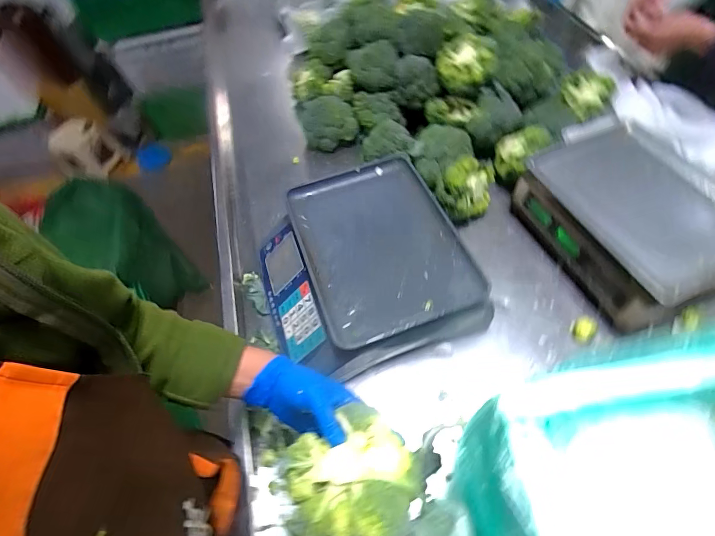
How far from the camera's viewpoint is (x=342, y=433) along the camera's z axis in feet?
1.31

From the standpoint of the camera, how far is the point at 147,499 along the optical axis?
271 mm

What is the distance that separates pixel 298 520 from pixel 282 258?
0.44 metres

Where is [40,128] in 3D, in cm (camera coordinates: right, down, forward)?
(-163.6, -72.3, 205.2)

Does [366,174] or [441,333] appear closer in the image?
[441,333]

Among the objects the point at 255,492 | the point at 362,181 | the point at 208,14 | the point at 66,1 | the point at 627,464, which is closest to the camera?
the point at 627,464

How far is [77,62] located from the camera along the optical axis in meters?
2.01

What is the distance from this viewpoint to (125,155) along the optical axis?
219.6cm

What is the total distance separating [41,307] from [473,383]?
1.928ft

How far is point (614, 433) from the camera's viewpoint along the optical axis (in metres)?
0.33

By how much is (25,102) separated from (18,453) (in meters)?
2.54

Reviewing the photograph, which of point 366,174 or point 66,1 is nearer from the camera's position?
point 366,174

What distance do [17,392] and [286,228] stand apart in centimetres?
50.7

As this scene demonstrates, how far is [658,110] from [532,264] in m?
0.54

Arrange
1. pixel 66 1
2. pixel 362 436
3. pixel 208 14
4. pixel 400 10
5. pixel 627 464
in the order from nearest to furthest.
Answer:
1. pixel 627 464
2. pixel 362 436
3. pixel 400 10
4. pixel 208 14
5. pixel 66 1

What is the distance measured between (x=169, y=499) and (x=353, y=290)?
350 millimetres

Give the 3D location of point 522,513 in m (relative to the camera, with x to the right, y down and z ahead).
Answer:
(0.129, 0.191, 0.291)

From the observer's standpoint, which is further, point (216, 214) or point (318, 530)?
point (216, 214)

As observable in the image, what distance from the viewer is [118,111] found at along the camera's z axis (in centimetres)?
214.8

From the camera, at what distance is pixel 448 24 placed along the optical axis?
0.90 m

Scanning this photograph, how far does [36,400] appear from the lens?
216mm

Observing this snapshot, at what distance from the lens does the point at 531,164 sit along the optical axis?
71.0 centimetres

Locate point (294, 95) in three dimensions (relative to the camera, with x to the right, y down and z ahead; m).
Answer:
(-0.180, -0.493, 1.105)
